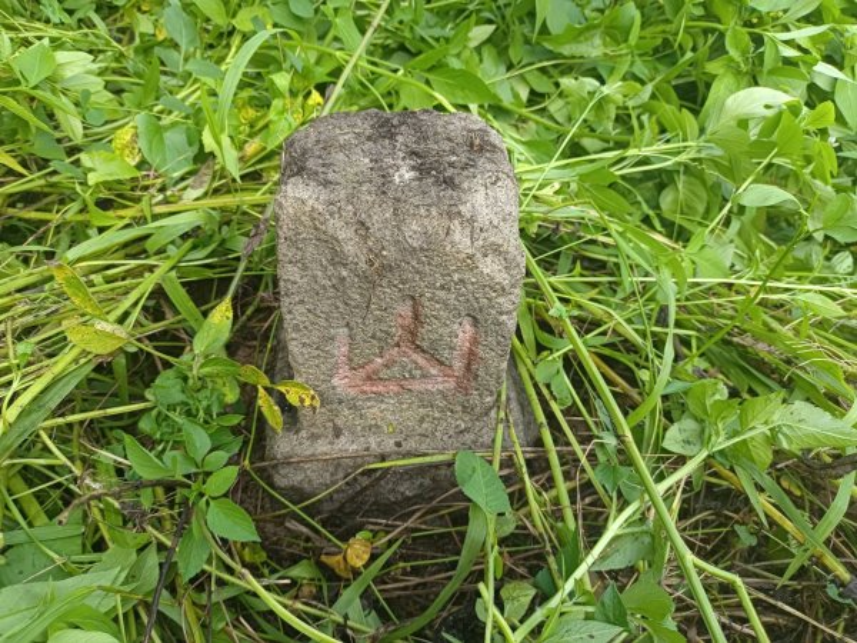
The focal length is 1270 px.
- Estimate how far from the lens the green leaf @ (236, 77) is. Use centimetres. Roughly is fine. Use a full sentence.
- In camera coordinates, the green leaf @ (236, 77) has a depth of 116 centimetres.
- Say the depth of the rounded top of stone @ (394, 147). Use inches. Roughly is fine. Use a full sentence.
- The range from the camera to the rounded top of stone @ (394, 147) is 40 inches.
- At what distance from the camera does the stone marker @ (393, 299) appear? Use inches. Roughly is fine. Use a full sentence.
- In this image, the depth of the stone marker @ (393, 299) is roughly 40 inches.
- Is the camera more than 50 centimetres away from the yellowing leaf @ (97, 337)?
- yes
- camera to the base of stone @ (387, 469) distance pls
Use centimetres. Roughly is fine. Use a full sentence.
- The base of stone @ (387, 469) is at a depth of 113 centimetres.
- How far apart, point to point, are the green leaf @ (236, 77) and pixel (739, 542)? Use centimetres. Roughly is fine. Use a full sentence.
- The distance of the green leaf @ (236, 77) from pixel (739, 542) is about 62 centimetres.
